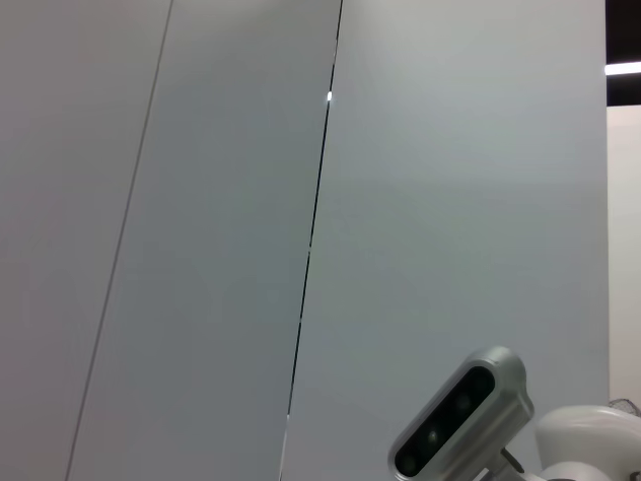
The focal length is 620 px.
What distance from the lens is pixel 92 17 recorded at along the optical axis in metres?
0.515

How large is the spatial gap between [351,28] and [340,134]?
7.67 inches

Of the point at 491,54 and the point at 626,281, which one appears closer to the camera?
the point at 491,54

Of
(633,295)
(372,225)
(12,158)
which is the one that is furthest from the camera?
(633,295)

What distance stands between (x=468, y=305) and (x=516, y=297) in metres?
0.061

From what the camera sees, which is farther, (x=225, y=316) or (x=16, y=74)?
(x=225, y=316)

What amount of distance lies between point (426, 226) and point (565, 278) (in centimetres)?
19.1

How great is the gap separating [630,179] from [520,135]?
1740 mm

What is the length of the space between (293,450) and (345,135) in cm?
46.9

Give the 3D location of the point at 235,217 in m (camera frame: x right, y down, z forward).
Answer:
(-0.098, -0.026, 0.712)

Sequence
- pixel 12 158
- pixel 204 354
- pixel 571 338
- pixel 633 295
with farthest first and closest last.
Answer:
pixel 633 295 → pixel 571 338 → pixel 204 354 → pixel 12 158

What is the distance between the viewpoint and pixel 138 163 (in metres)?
0.558

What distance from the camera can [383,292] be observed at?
2.807 feet

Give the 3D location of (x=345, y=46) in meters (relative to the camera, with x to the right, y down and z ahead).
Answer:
(0.041, -0.319, 1.019)

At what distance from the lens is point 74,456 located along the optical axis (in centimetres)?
48.1

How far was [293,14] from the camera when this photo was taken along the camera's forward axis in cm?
88.1

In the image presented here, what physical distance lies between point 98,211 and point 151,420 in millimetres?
199

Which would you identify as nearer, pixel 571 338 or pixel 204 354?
pixel 204 354

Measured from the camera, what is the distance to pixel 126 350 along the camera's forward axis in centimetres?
53.7

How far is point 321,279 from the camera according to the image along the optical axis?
0.891m

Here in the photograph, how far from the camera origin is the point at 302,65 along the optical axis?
90.3 cm

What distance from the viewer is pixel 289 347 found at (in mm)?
845

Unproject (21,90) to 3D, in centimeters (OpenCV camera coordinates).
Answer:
(-21.3, -10.7, 44.4)
